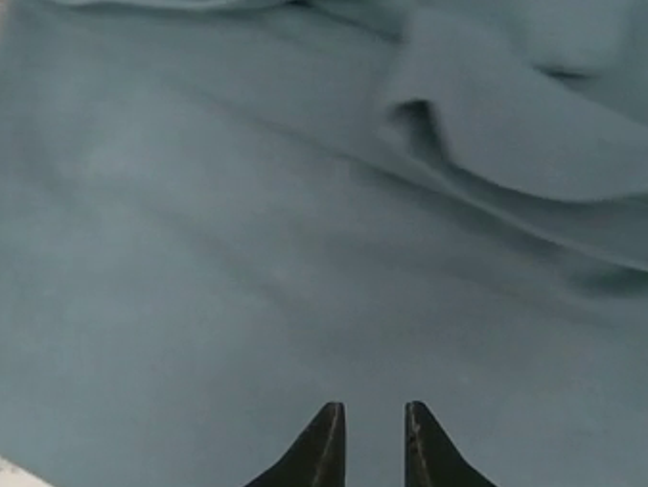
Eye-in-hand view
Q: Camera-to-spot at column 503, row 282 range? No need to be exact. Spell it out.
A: twenty-three centimetres
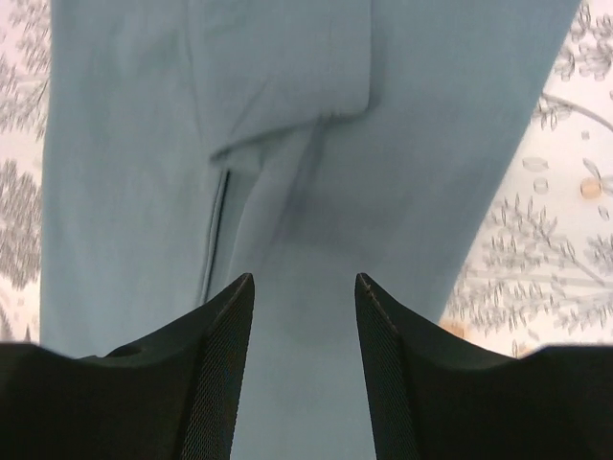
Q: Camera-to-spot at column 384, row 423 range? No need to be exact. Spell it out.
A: nine centimetres
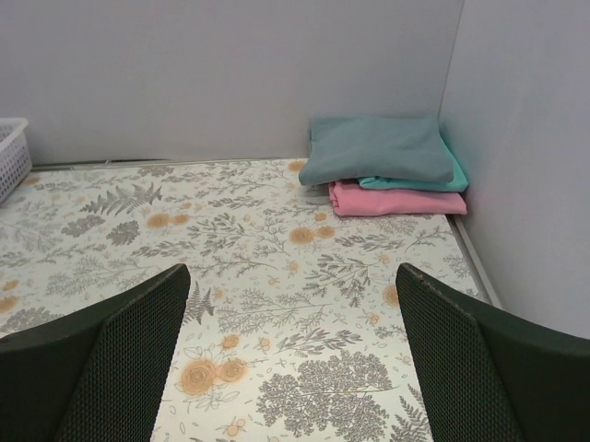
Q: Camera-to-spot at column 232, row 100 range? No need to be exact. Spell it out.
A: seventy-two centimetres
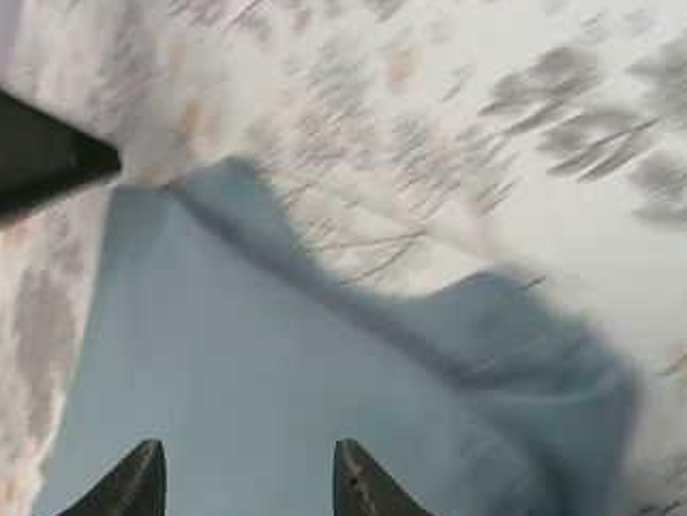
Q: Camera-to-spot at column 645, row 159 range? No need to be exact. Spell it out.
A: seventeen centimetres
